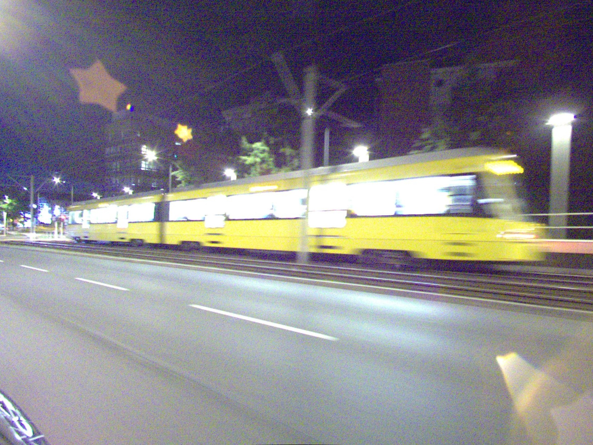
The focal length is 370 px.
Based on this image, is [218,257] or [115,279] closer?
[115,279]

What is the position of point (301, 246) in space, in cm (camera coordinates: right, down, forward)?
(23, 91, 1485)

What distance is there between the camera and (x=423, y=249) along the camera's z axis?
11.5 meters

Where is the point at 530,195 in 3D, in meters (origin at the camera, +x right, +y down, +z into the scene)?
(7.27, -0.81, 11.39)

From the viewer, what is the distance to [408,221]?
11768 millimetres

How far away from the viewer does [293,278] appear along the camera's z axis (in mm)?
9402

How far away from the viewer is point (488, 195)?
1032 centimetres

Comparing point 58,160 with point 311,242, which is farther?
point 58,160

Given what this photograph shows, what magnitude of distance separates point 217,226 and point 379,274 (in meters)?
11.3

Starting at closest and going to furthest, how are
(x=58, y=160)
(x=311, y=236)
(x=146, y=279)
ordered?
(x=146, y=279)
(x=311, y=236)
(x=58, y=160)

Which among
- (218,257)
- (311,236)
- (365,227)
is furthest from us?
(218,257)

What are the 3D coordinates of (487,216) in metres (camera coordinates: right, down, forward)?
(5.34, -0.17, 10.26)

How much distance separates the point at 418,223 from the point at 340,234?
3.00 m

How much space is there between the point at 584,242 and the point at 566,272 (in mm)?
1288

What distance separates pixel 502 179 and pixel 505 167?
348mm

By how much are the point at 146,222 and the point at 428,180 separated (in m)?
18.5

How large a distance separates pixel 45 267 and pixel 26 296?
732 cm

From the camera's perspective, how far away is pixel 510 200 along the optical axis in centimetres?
1197

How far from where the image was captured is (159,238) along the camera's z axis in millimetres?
22721

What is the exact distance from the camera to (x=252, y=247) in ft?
55.3

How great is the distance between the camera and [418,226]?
37.8 feet

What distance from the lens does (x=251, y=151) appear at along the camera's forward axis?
35557mm

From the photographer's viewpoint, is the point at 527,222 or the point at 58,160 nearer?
the point at 527,222
